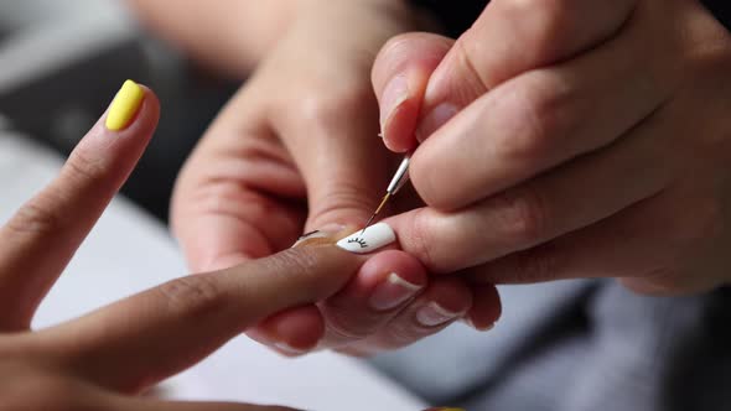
How far does the nail art brush lie from the point of view of this shot?
a) 10 inches
b) 4 inches
Answer: a
